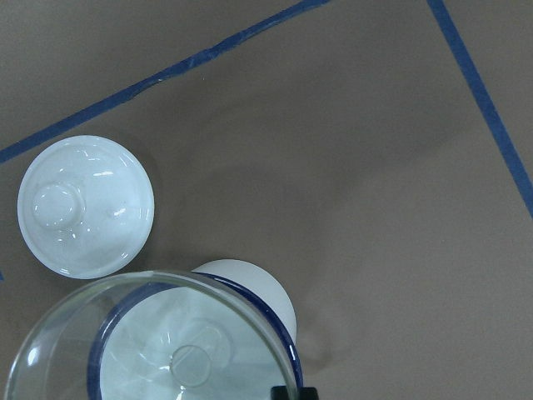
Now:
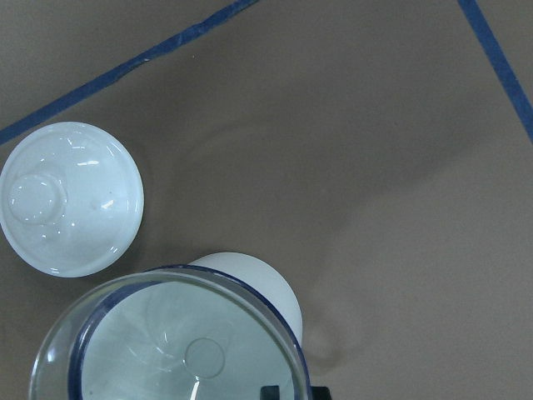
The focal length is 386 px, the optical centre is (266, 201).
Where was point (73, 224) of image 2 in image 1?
[89, 230]
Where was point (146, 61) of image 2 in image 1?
[159, 81]
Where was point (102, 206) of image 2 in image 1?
[116, 213]
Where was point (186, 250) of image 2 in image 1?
[191, 256]
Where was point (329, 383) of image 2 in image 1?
[318, 384]
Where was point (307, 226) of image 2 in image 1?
[303, 237]
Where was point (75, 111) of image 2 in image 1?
[91, 124]
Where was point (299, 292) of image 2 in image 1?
[294, 297]
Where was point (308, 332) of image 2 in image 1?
[301, 335]
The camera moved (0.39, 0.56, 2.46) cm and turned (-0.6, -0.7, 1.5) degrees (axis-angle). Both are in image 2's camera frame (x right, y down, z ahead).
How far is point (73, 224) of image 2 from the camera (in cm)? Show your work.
Same point in image 1: (89, 230)
Lens distortion: small
Without the rotation = (89, 230) rotated by (0.6, 0.7, -1.5) degrees = (96, 230)
Parallax in x = 96 − 73 = 23 px
Pixels from centre = 96 − 266 = -170 px
Depth = (focal length × move right − pixels from centre × move ahead) ÷ parallax = (386 × 0.39 − (-170) × 2.46) ÷ 23 = (150.54 − (-418.2)) ÷ 23 = 568.74 ÷ 23 = 24.7 cm
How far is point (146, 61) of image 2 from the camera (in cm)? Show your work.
Same point in image 1: (159, 81)
Lens distortion: small
Without the rotation = (159, 81) rotated by (0.6, 0.7, -1.5) degrees = (161, 80)
Parallax in y = 80 − 61 = 19 px
Pixels from centre = 80 − 201 = -121 px
Depth = (focal length × move down − pixels from centre × move ahead) ÷ parallax = (386 × 0.56 − (-121) × 2.46) ÷ 19 = (216.16 − (-297.66)) ÷ 19 = 513.82 ÷ 19 = 27.0 cm
